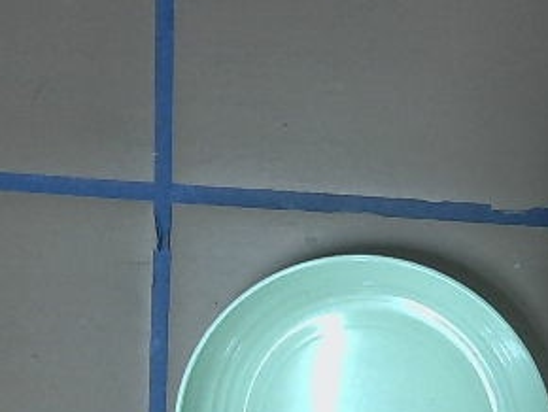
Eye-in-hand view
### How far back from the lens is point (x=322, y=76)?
Point (x=322, y=76) sits about 473 mm away.

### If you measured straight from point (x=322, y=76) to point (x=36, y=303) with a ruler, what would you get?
Around 206 mm.

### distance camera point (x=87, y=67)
Close to 502 mm.

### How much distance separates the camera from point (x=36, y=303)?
Looks like 516 mm.

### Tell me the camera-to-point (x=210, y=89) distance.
487 mm from the camera.

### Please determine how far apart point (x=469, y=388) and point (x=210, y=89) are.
Straight line: 212 mm.

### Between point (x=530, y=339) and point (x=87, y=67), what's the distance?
Straight line: 280 mm.

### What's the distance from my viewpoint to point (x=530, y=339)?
Looks like 453 mm.

